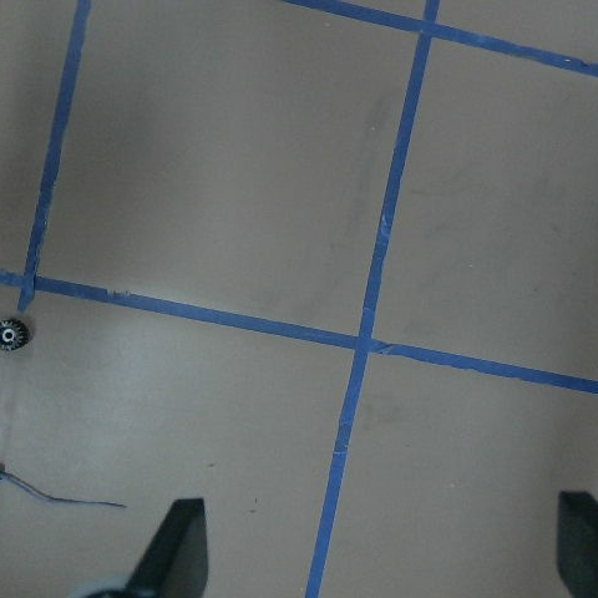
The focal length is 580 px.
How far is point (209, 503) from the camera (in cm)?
43.6
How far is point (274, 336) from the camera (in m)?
0.433
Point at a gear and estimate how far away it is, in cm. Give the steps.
Pixel: (10, 333)
Edge pixels: (11, 319), (11, 350)
Apparent size = 350 − 319 = 31 px
True size ≈ 2.3 cm
Distance = focal length × true size ÷ apparent size = 580 × 2.3 ÷ 31 = 43.0 cm
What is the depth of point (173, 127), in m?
0.419
